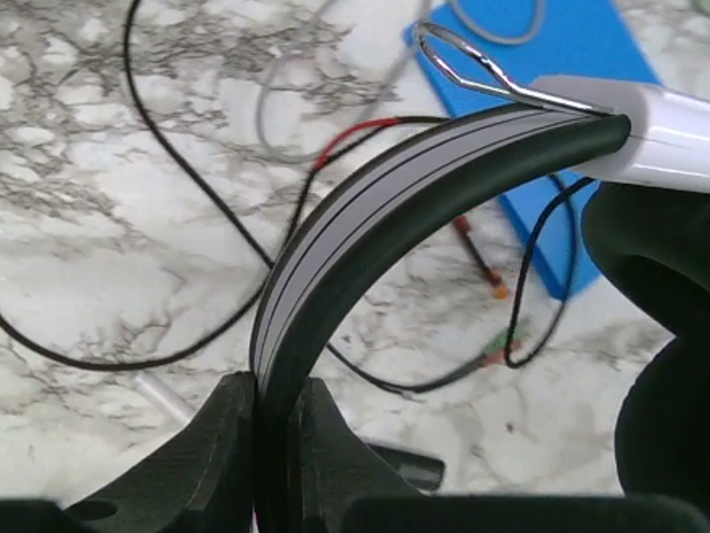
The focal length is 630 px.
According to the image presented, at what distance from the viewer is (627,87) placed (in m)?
0.12

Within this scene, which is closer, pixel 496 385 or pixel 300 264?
pixel 300 264

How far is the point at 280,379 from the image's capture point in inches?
4.56

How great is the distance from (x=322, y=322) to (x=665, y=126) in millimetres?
72

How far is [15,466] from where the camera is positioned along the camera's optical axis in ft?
1.19

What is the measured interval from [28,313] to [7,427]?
71mm

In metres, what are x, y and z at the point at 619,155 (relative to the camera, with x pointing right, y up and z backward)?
(0.049, 0.021, -0.124)

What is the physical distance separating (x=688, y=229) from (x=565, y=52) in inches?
14.85

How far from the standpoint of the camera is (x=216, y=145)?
0.40 metres

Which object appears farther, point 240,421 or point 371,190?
point 371,190

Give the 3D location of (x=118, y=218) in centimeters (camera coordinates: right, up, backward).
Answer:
(-14.6, 3.0, -38.1)

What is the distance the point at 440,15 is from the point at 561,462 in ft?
1.15

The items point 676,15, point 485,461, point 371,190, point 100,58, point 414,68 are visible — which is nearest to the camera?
point 371,190

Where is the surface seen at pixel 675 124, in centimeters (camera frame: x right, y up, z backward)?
(5.9, 2.6, -12.2)

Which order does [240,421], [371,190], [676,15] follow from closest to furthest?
[240,421], [371,190], [676,15]

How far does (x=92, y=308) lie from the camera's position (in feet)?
1.24

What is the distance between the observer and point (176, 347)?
0.40m

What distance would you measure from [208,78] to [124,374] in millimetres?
194

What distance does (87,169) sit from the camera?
0.38 meters

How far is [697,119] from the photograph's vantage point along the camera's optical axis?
12.5 centimetres

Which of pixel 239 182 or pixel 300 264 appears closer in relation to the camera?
pixel 300 264

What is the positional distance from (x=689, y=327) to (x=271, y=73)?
317 mm

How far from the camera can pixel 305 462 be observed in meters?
0.09
